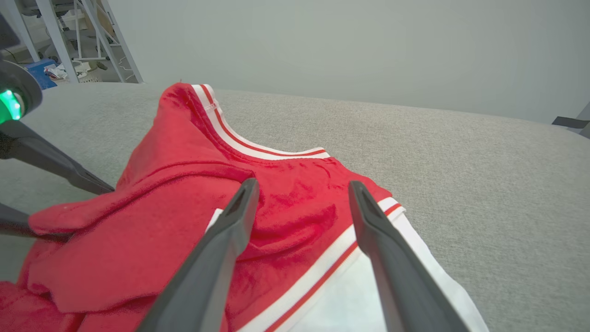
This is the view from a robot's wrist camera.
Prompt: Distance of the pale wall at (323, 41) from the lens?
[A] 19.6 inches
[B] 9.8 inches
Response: [A] 19.6 inches

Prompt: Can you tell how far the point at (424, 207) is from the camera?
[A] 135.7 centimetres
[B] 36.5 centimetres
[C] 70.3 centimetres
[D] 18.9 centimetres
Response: [D] 18.9 centimetres

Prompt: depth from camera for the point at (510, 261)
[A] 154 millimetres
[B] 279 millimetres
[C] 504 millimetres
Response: [A] 154 millimetres

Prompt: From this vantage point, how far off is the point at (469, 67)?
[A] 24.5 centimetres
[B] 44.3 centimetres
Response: [B] 44.3 centimetres

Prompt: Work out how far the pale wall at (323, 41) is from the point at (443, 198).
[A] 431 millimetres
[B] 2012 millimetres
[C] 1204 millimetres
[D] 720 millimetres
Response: [A] 431 millimetres

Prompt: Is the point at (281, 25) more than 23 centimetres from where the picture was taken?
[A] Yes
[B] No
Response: [A] Yes

